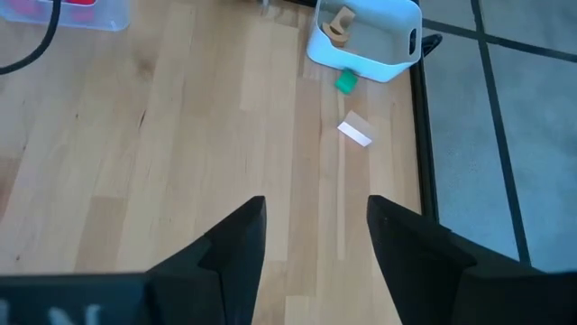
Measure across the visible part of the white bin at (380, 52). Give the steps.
True size ≈ 20.5 cm
Edges: (309, 41), (420, 41)
Apparent size = 420 − 309 = 111 px
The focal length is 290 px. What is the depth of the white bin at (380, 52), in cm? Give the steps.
Distance from the camera = focal length × true size / apparent size = 290 × 20.5 / 111 = 53.6 cm
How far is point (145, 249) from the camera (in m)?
0.40
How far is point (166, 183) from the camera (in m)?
0.43
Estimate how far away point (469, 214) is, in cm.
153.9
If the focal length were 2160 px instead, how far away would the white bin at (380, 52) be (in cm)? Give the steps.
Distance from the camera = focal length × true size / apparent size = 2160 × 20.5 / 111 = 398.9 cm
